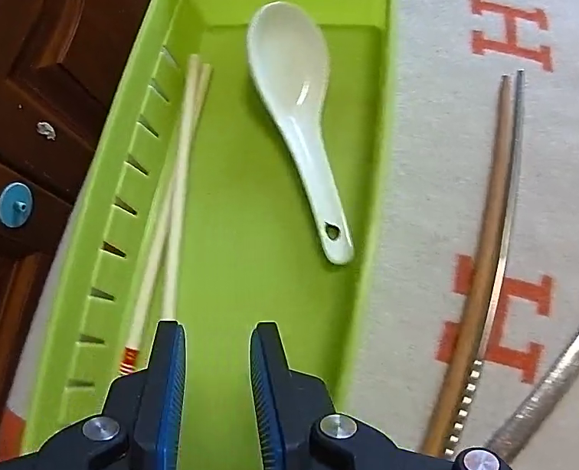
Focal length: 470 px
**Please report the distance between the lens and pixel 210,68. [inches] Return JSON.**
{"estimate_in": 9.3}

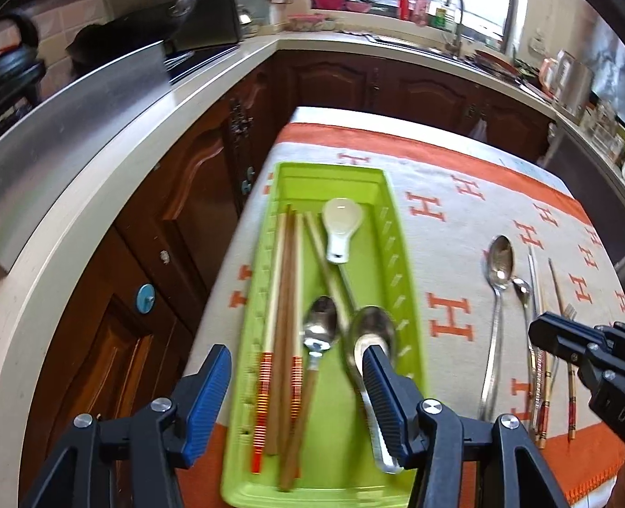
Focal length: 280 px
**Please report the distance between the lens and pixel 244,293. [inches] Return JSON.**
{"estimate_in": 9.3}

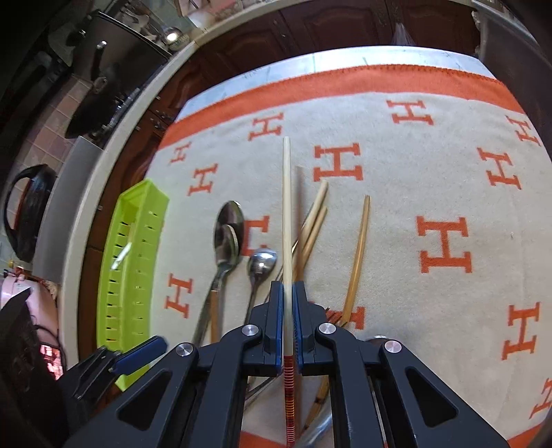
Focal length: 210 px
**Please report the distance between the lens and pixel 354,190. [inches] Return JSON.**
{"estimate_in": 6.8}

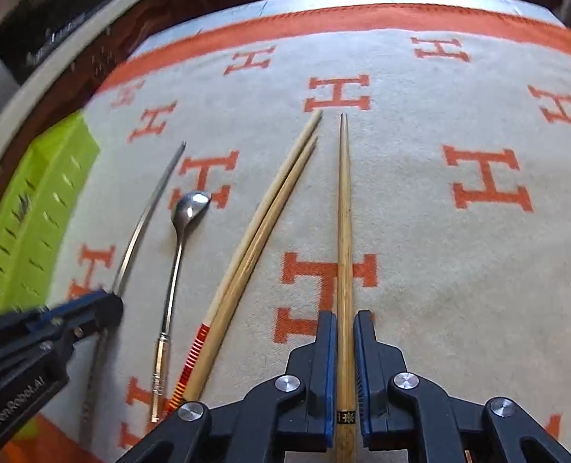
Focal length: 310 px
**Please report the distance between the lens and pixel 266,219. [inches] Return JSON.**
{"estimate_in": 6.5}

